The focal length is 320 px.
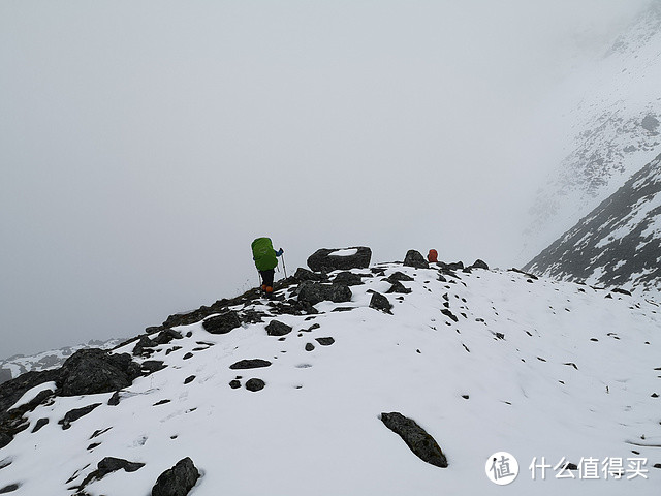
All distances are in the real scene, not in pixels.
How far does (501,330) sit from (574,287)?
12.6 m

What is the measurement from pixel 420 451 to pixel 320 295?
8.18 m

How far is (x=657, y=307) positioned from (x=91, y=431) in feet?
94.2

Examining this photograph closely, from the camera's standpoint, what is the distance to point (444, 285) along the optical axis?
16312 millimetres

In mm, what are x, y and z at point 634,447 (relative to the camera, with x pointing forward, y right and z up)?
(5688, 5492, -3608)

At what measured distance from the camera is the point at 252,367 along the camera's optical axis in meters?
7.47

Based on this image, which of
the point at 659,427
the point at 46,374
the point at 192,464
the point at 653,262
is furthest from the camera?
the point at 653,262

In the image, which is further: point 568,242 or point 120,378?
point 568,242

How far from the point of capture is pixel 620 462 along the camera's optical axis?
16.8 feet

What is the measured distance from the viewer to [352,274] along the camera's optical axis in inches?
642

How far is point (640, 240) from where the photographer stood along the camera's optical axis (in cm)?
4759

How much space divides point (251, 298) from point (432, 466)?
1170cm

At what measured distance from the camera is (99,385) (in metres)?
8.01

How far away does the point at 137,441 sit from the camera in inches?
215

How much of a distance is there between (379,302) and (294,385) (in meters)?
5.67

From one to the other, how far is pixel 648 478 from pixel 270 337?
7982 mm

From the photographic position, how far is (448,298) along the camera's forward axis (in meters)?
14.6

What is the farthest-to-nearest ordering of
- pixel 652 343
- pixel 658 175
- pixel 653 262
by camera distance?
pixel 658 175 > pixel 653 262 > pixel 652 343

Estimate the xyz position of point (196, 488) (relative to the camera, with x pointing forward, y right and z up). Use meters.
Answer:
(4.18, -1.77, -3.18)

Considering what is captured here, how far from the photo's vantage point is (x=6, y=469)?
228 inches

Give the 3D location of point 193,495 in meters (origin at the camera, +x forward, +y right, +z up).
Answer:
(4.04, -1.75, -3.17)

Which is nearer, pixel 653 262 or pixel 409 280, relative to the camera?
pixel 409 280
